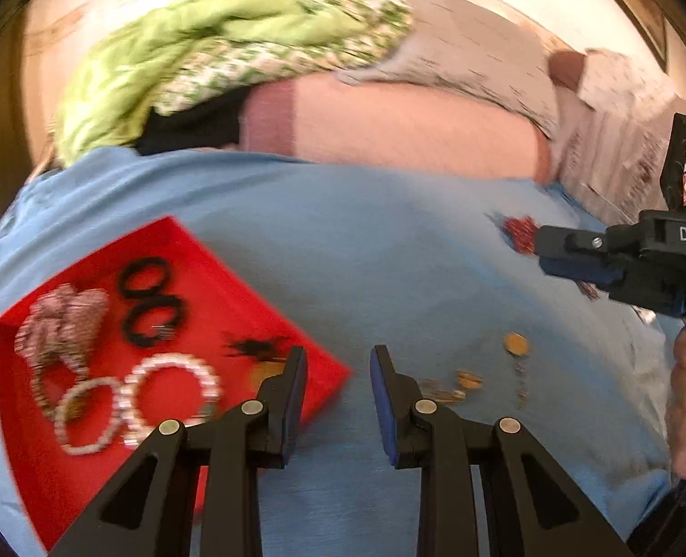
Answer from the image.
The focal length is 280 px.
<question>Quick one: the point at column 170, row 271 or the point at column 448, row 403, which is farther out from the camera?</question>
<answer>Farther: the point at column 170, row 271</answer>
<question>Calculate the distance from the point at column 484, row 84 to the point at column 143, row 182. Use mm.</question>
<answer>Approximately 726 mm.</answer>
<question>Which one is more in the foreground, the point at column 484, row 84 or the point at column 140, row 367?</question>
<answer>the point at column 140, row 367</answer>
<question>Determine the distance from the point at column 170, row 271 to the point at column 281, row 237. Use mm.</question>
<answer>123 mm</answer>
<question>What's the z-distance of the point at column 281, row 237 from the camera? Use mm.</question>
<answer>The depth is 295 mm.</answer>
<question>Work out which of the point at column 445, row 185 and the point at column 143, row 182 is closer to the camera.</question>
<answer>The point at column 143, row 182 is in front.</answer>
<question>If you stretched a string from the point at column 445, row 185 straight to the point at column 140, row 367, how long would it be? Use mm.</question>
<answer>About 523 mm apart.</answer>
